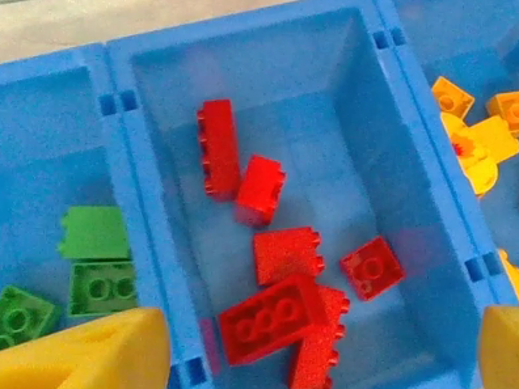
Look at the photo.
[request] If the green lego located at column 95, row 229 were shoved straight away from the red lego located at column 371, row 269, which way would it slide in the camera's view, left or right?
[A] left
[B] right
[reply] A
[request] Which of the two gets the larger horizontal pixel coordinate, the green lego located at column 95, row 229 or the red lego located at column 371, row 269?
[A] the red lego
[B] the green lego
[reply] A
